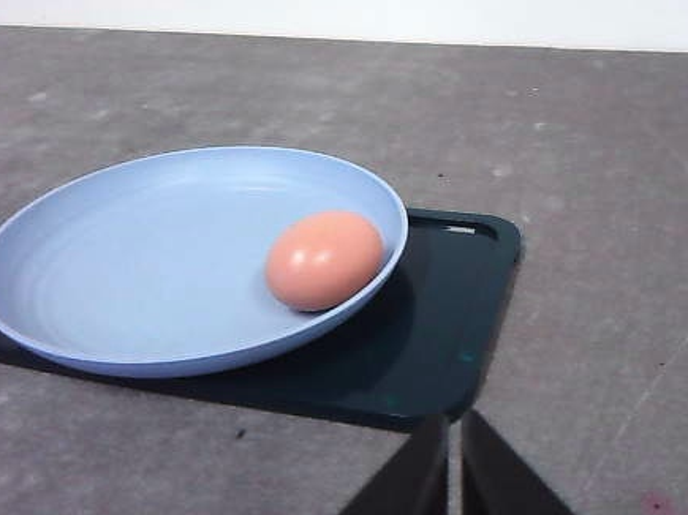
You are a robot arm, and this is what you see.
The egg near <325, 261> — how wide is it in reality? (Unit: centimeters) 5.6cm.
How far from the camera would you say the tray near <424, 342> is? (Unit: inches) 12.6in.
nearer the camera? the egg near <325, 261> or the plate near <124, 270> The egg.
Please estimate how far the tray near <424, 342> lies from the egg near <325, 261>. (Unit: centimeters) 5.7cm.
